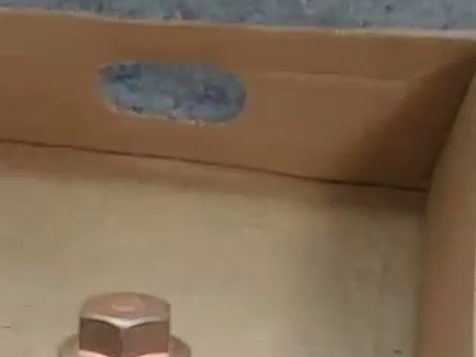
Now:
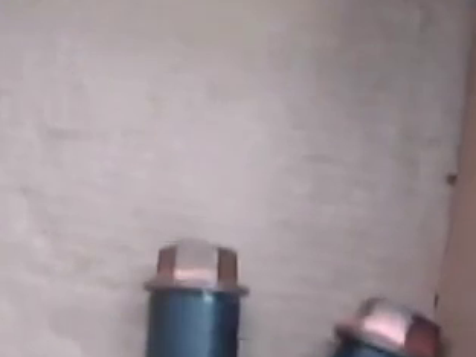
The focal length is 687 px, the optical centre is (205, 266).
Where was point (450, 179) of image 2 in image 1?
out of view
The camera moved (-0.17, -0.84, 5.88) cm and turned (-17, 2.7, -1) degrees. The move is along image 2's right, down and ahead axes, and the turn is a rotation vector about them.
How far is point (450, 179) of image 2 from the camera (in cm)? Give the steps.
Same point in image 1: out of view, so can't triangulate
Depth ≈ 15.6 cm
